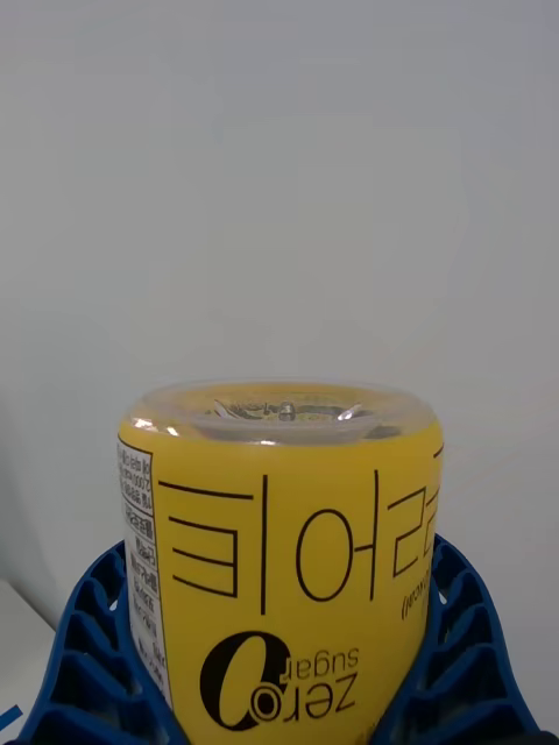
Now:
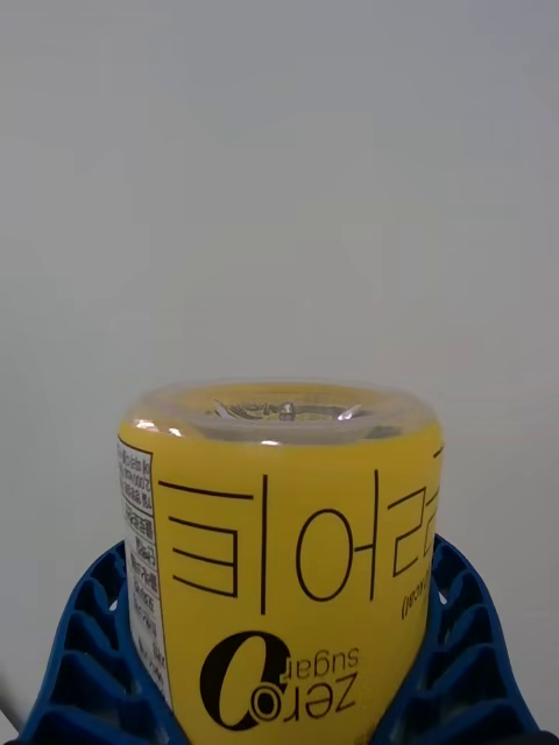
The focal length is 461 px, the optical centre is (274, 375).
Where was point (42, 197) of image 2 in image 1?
[98, 229]
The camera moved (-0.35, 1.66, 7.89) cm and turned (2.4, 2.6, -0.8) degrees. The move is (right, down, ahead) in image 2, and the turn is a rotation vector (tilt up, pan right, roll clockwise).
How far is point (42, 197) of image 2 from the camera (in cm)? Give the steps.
In image 1: (98, 229)
Lens distortion: small
Without the rotation = (98, 229) rotated by (-2.4, -2.6, 0.8) degrees = (78, 245)
Shift in y = 245 - 197 = 48 px
Pixels from centre = 245 - 375 = -130 px
Depth = (focal length * move down - pixels from centre * move ahead) / shift = (461 * 1.66 - (-130) * 7.89) / 48 = (765.26 - (-1025.7)) / 48 = 1790.96 / 48 = 37.3 cm
